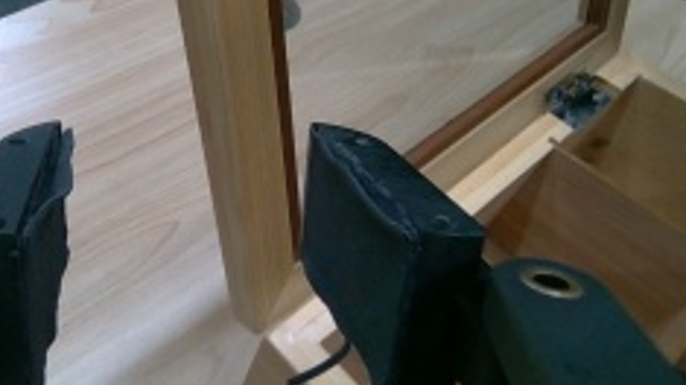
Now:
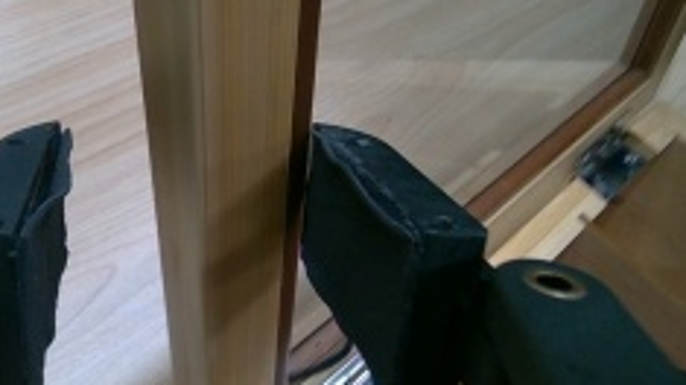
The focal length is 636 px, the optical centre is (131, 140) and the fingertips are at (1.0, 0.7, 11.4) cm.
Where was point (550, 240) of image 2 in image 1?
[521, 158]
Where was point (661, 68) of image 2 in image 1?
[615, 21]
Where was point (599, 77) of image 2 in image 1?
[561, 32]
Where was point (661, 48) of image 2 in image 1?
[608, 3]
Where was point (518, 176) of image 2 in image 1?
[486, 107]
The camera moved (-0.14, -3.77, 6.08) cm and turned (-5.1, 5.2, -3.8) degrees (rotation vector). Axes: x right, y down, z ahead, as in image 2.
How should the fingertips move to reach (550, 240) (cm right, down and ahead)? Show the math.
Same point in image 1: (521, 158)
Lens distortion: small
Corrected for the turn = (521, 158) rotated by (5.1, -5.2, 3.8) degrees = (445, 125)
Parallax in y = 125 - 240 = -115 px
Pixels from centre = 125 - 140 = -15 px
Depth = (focal length * move down - pixels from centre * move ahead) / parallax = (636 * (-3.77) - (-15) * 6.08) / (-115) = (-2397.72 - (-91.2)) / (-115) = -2306.52 / (-115) = 20.1 cm
Right of the camera: about 13.4 cm
Down from the camera: about 3.2 cm
From the fingertips = (right, down, depth) - fingertips = (13.4, 3.2, 20.1) - (1.0, 0.7, 11.4) = (12.4, 2.5, 8.7) cm
Would closing now pinch that exact spot? no
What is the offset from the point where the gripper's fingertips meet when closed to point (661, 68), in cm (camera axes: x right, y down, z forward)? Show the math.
Same point in image 1: (615, 21)
Lens distortion: small
Corrected for the turn = (615, 21) rotated by (5.1, -5.2, 3.8) degrees = (545, 0)
Parallax in x = 545 - 661 = -116 px
Pixels from centre = 545 - 131 = 414 px
Depth = (focal length * move right - pixels from centre * move ahead) / parallax = (636 * (-0.14) - 414 * 6.08) / (-116) = (-89.04 - 2517.12) / (-116) = -2606.16 / (-116) = 22.5 cm
Right of the camera: about 19.0 cm
Down from the camera: about -2.6 cm
From the fingertips = (right, down, depth) - fingertips = (19.0, -2.6, 22.5) - (1.0, 0.7, 11.4) = (18.0, -3.3, 11.1) cm
Would closing now pinch that exact spot? no
